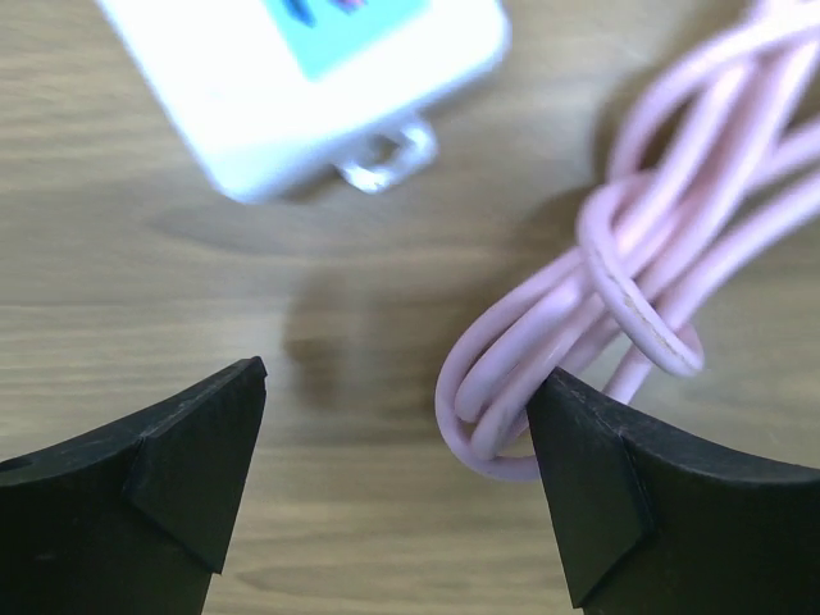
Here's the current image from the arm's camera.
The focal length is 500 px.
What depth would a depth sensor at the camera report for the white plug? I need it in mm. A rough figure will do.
Around 115 mm.
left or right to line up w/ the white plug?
Left.
